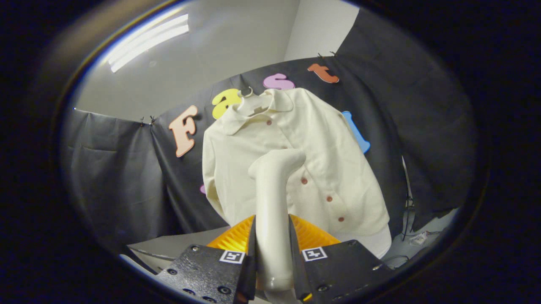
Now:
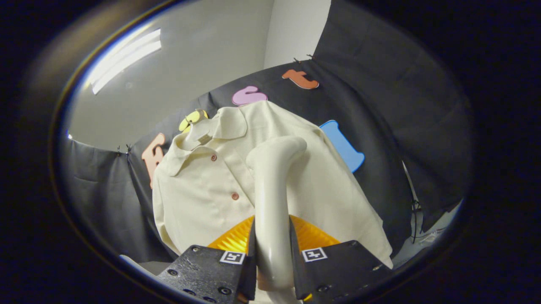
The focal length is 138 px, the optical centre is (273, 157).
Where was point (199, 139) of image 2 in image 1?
[255, 109]
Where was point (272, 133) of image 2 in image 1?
[310, 112]
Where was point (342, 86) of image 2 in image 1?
[359, 84]
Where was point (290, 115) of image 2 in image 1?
[321, 101]
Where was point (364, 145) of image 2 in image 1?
[371, 136]
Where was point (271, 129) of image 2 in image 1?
[310, 109]
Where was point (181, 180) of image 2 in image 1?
[239, 138]
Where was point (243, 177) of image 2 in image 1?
[292, 138]
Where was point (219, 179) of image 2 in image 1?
[274, 137]
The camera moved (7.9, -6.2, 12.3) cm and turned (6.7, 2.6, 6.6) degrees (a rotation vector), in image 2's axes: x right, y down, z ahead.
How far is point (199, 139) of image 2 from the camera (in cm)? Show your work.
Same point in image 1: (255, 109)
Lens distortion: too large to triangulate
Estimated depth ≈ 28.8 cm
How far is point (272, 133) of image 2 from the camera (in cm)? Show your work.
Same point in image 1: (310, 112)
Lens distortion: too large to triangulate
Estimated depth ≈ 27.8 cm
